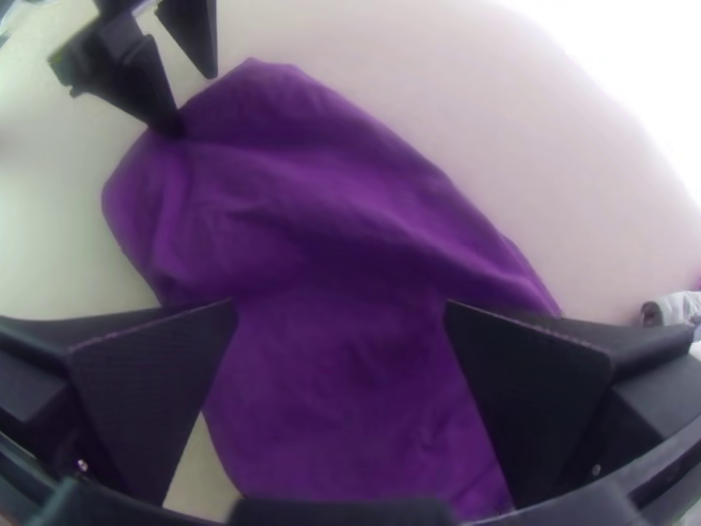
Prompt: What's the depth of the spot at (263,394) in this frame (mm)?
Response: About 163 mm from the camera.

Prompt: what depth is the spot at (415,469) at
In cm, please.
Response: Maybe 16 cm.

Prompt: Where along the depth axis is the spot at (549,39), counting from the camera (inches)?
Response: 9 in, roughly.

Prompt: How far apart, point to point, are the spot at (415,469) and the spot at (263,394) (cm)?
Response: Close to 9 cm.

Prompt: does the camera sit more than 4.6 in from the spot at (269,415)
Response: yes

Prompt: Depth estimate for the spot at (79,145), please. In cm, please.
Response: About 22 cm from the camera.

